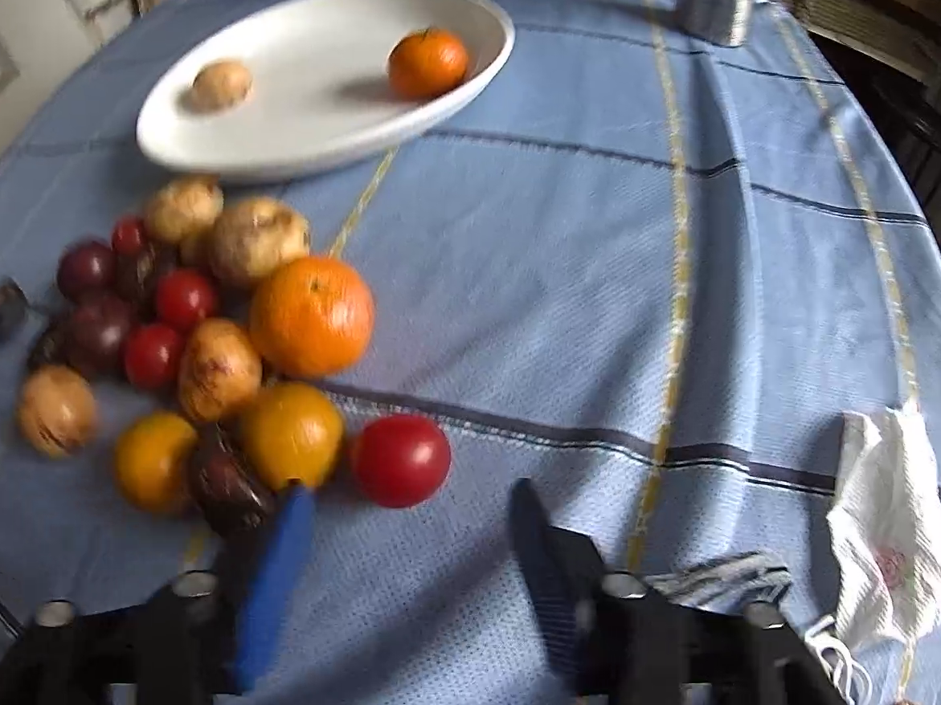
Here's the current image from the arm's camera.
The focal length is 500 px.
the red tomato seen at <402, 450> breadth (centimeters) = 3
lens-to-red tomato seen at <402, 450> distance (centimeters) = 15
